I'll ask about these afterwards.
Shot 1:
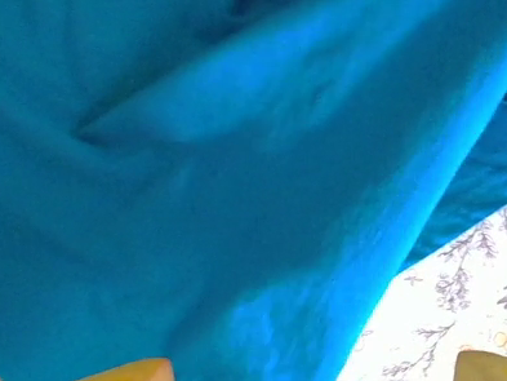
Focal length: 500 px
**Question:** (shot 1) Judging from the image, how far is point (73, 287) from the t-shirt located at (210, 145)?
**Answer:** Roughly 9.1 cm

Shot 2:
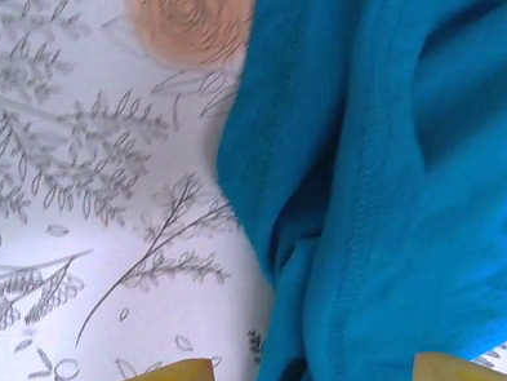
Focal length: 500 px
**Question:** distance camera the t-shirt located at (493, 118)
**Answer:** Roughly 16.2 cm

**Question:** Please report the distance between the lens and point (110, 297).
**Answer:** Roughly 16.6 cm

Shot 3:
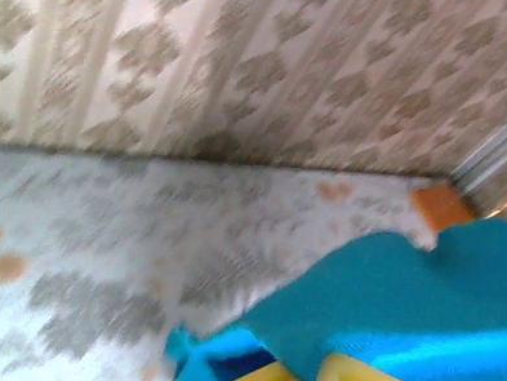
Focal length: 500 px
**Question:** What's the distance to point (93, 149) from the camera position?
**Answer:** Roughly 62.8 cm

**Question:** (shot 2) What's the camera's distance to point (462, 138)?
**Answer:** Roughly 16.2 cm

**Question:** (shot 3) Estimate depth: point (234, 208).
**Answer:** Roughly 67.5 cm

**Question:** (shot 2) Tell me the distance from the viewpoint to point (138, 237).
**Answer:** Roughly 16.8 cm

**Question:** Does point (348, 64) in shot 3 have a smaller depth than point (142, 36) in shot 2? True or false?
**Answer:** False

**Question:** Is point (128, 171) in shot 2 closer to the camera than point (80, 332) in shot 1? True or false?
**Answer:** True

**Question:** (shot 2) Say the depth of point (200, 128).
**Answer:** Roughly 17.2 cm

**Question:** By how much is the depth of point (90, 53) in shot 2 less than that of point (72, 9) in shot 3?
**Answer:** 30.8 cm

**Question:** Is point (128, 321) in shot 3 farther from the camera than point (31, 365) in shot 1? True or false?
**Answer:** True

